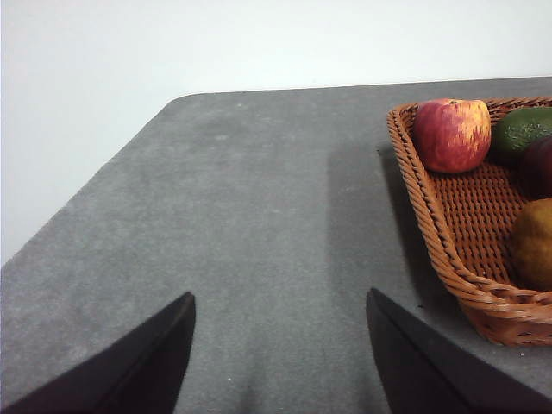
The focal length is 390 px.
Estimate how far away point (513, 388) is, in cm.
7.1
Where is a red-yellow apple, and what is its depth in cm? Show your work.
Pixel: (452, 134)
Edges: (451, 99), (451, 172)
Size in the image = 172 - 99 = 73 px
Physical size ≈ 6.8 cm
Distance from the camera = focal length * physical size / size in the image = 390 * 6.8 / 73 = 36.3 cm
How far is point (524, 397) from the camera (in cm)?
6.9
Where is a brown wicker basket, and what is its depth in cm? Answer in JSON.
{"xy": [441, 249], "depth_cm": 22.2}
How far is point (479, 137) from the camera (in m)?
0.354
